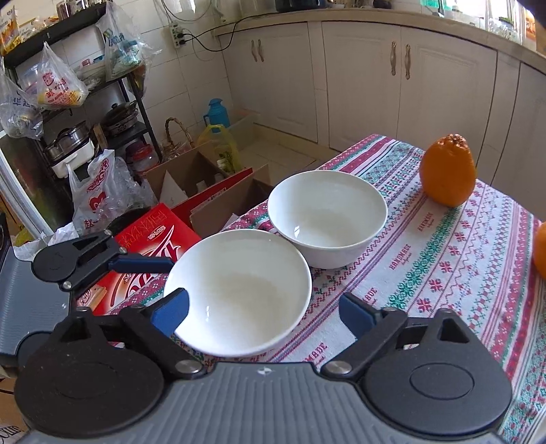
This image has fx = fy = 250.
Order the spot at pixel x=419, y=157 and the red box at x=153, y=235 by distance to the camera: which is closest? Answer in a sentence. Of the spot at pixel x=419, y=157 and the red box at x=153, y=235, the lower depth value goes to the spot at pixel x=419, y=157.
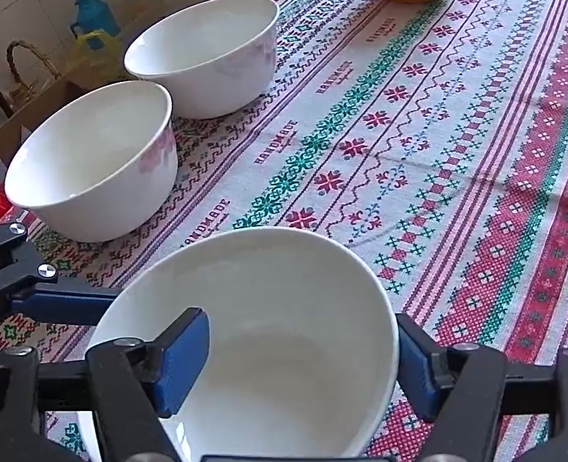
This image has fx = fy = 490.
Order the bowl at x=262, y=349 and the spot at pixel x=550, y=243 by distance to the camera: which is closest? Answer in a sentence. Of the bowl at x=262, y=349 and the spot at pixel x=550, y=243, the lower depth value goes to the bowl at x=262, y=349.
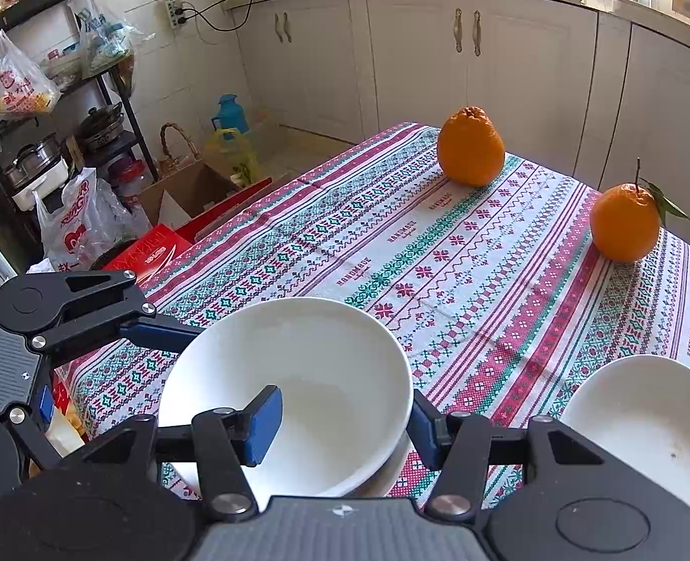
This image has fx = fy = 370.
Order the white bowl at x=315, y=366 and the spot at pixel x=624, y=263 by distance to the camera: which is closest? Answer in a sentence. Of the white bowl at x=315, y=366 and the spot at pixel x=624, y=263, the lower depth value goes to the white bowl at x=315, y=366.
